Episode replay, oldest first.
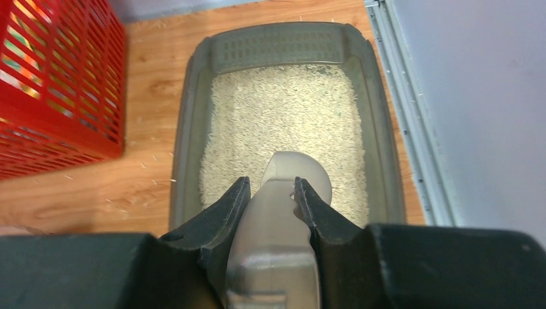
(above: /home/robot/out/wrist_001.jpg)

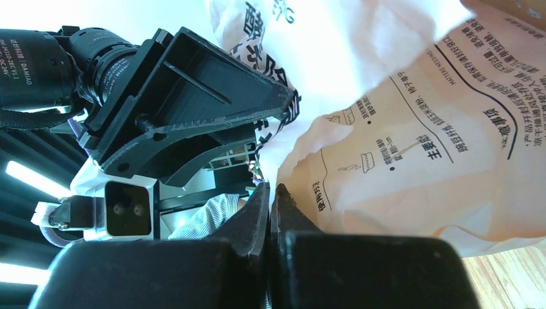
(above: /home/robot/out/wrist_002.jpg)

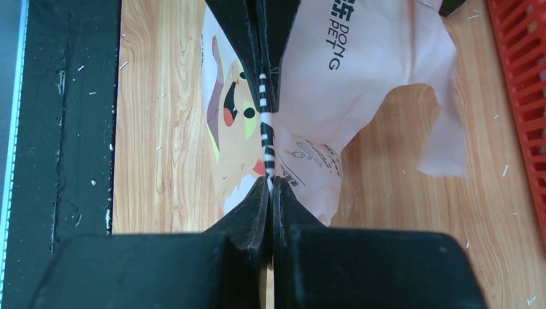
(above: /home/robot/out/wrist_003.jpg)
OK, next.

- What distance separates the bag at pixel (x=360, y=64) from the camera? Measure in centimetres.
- 17.3 cm
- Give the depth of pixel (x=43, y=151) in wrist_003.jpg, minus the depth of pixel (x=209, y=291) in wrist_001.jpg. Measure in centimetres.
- 25.4 cm
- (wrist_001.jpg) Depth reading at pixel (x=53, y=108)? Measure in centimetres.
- 29.6 cm
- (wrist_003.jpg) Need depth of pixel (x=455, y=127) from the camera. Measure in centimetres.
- 28.1 cm
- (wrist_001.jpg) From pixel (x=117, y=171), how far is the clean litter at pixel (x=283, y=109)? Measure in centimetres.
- 27.0 cm
